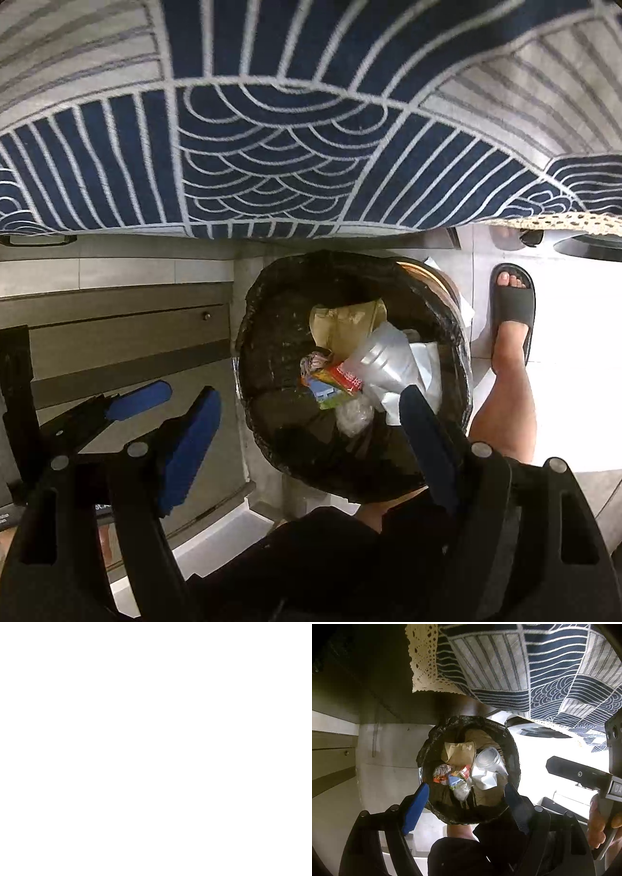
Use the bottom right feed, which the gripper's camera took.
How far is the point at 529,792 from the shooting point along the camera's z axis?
40.78 inches

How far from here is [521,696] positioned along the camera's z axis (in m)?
0.118

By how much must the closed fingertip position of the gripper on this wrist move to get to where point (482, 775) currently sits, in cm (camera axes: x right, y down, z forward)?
(4.0, 2.1, 17.8)

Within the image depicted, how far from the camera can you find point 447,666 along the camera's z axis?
11.1 cm

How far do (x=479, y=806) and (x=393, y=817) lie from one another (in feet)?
0.946

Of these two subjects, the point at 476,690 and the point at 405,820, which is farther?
the point at 476,690

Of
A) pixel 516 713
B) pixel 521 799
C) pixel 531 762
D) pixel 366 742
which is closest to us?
pixel 521 799

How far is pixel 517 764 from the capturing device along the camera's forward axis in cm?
28.4

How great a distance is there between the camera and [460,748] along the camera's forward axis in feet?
0.958

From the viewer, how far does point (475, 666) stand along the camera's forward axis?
0.087 metres

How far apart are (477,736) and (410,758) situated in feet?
1.769

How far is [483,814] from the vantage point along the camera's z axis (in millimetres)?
281

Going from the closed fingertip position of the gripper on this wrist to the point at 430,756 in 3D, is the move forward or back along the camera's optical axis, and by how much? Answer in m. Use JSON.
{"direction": "forward", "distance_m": 0.107}

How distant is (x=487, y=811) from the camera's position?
29.0 cm

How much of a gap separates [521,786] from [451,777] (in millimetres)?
924

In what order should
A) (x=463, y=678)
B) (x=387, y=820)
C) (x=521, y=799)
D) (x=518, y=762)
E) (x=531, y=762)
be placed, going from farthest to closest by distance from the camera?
(x=531, y=762)
(x=518, y=762)
(x=463, y=678)
(x=521, y=799)
(x=387, y=820)

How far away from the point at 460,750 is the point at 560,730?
32.6 cm

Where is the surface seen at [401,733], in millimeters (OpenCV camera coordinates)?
(-414, -125, 655)

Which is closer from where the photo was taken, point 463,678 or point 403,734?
point 463,678

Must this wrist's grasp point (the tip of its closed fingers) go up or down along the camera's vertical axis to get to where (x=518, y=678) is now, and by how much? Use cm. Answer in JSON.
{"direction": "up", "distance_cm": 10.3}

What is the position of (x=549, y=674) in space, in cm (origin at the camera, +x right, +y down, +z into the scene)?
(7.9, -7.6, 7.7)

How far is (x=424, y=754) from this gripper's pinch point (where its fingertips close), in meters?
0.117

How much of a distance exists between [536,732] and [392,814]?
2.168ft

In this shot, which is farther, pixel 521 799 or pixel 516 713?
pixel 516 713

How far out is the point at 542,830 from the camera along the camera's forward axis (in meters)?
0.051

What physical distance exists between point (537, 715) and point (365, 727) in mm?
893

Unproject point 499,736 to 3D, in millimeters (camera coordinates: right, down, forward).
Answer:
(76, -41, 276)
